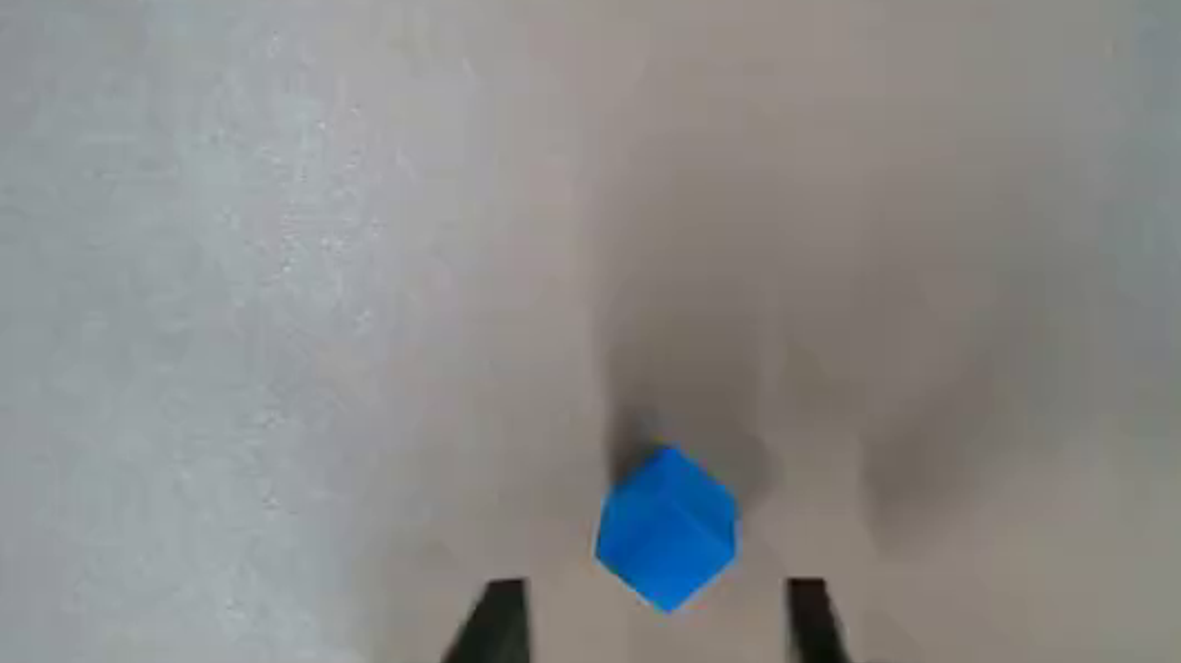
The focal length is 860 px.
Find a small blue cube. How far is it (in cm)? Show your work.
Location: (670, 519)
Edges: (620, 577), (716, 482)
Size in pixels = √((716 − 620)² + (577 − 482)²) = 135 px
True size ≈ 2.7 cm
Distance from the camera = focal length × true size / size in pixels = 860 × 2.7 / 135 = 17.2 cm
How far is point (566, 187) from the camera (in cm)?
15.5
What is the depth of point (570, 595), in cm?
18.9
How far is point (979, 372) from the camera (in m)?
0.168
